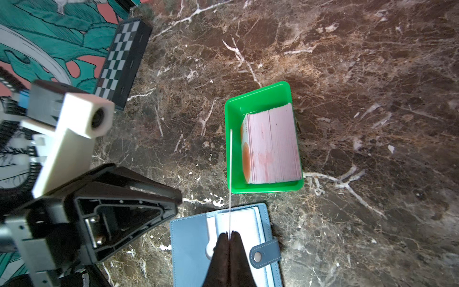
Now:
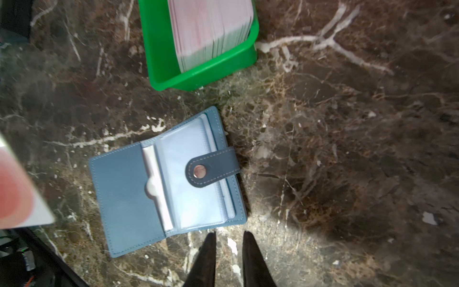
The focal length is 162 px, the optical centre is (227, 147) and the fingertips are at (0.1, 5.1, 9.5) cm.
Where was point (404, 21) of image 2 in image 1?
[392, 188]
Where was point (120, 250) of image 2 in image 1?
out of view
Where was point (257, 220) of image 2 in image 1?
out of view
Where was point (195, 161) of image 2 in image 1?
[255, 249]
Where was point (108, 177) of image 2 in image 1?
[182, 237]
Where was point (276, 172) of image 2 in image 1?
[307, 263]
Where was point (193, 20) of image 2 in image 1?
[263, 165]
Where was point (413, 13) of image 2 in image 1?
[397, 185]
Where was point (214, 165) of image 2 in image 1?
[266, 253]
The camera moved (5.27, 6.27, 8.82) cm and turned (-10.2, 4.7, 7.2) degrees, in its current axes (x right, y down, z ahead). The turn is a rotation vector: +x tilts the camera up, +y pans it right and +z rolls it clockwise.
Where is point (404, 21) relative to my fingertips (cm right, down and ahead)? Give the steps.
Same point in image 1: (392, 188)
Lens distortion: small, but non-square pixels can throw off triangulation
Depth ≈ 10.5 cm
Right of the camera ≈ 11.6 cm
Down from the camera ≈ -7.7 cm
Offset = (right, down, depth) - fingertips = (11.6, -7.7, 10.5) - (0.1, 5.1, 9.5) = (11.5, -12.8, 1.0) cm
Between the fingers? no
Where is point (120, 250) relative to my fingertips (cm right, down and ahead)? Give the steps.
Same point in image 1: out of view, so can't triangulate
Depth ≈ 17.3 cm
Right of the camera ≈ -11.5 cm
Down from the camera ≈ 10.3 cm
Offset = (right, down, depth) - fingertips = (-11.5, 10.3, 17.3) - (0.1, 5.1, 9.5) = (-11.6, 5.2, 7.8) cm
Between the fingers? no
